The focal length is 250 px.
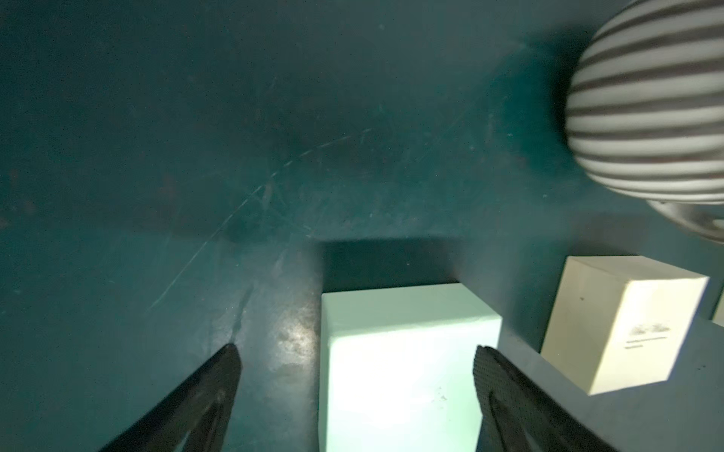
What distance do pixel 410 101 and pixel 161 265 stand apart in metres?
0.142

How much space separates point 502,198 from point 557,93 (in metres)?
0.064

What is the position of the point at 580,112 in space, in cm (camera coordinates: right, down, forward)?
(11.2, -5.1, 12.8)

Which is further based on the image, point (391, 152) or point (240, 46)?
point (391, 152)

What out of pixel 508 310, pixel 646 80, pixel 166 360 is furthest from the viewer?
pixel 508 310

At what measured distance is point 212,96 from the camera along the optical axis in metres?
0.108

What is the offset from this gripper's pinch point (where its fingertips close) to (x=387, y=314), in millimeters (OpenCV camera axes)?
(14, -6, 34)

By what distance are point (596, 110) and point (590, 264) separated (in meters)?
0.097

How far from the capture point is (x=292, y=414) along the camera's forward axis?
0.517ft

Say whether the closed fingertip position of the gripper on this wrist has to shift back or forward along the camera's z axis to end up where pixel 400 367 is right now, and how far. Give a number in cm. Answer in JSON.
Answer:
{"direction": "forward", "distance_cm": 2.9}

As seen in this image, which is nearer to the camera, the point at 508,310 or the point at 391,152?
the point at 391,152

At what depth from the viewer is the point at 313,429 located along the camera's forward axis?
6.49 inches

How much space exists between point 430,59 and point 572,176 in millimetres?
121

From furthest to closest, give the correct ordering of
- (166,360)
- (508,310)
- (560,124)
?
1. (508,310)
2. (560,124)
3. (166,360)

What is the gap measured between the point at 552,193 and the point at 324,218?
148 mm

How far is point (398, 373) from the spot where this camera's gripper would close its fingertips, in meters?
0.040

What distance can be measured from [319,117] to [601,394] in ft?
1.084

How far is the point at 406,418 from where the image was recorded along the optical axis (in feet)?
0.424

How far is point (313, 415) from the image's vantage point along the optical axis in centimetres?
16.2

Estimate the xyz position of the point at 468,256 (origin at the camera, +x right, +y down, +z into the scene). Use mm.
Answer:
(69, 21, 161)

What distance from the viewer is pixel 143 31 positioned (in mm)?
98

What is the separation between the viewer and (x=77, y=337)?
0.389 ft

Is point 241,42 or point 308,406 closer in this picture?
point 241,42

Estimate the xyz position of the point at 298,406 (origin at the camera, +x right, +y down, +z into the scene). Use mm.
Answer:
(-38, 109, 157)

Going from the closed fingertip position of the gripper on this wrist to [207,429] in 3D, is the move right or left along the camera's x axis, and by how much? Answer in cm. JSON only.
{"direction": "left", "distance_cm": 4.8}

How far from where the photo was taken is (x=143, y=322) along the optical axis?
0.124 meters

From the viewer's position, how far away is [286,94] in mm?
115
